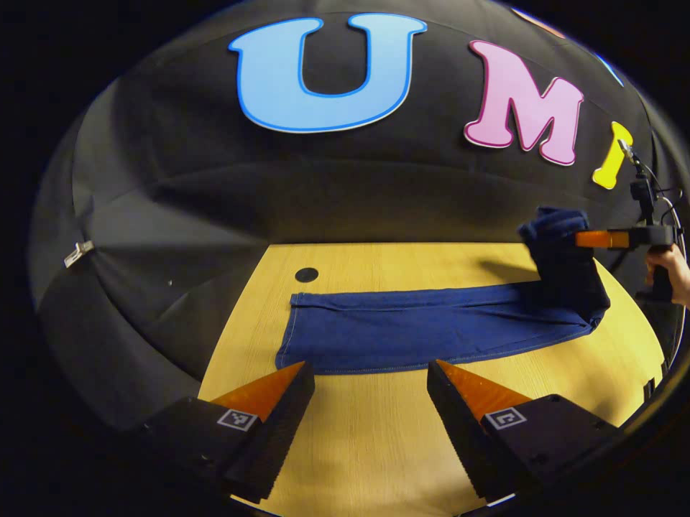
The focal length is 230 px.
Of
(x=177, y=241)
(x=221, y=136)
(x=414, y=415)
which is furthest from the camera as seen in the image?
(x=177, y=241)

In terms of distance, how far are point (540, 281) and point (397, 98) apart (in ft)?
1.81

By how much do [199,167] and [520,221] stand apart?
0.77m

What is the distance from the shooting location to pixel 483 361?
0.28m

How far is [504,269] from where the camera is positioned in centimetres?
46.9

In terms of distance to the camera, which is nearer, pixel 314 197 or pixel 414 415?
pixel 414 415

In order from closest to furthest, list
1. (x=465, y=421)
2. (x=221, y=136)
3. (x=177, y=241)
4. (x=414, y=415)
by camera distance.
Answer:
(x=465, y=421) < (x=414, y=415) < (x=221, y=136) < (x=177, y=241)

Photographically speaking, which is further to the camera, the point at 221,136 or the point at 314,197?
the point at 314,197

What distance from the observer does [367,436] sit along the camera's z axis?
0.21m

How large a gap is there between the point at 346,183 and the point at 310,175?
0.07 metres

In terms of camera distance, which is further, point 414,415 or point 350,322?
point 350,322

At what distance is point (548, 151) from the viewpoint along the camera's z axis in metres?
0.30

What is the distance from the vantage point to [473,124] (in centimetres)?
29.5

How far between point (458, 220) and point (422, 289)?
21.5cm

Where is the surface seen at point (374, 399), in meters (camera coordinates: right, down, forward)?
(0.034, 0.220, 0.259)

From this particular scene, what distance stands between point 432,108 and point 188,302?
2.431 ft

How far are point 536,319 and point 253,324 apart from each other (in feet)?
1.83

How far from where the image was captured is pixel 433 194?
0.44 metres

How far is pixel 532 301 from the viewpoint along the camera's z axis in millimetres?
369

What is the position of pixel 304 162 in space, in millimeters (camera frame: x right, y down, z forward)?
(-77, -196, 380)

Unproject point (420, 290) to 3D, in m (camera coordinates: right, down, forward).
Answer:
(0.152, 0.073, 0.440)

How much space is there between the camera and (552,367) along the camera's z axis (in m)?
0.23

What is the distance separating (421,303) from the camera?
1.342 feet
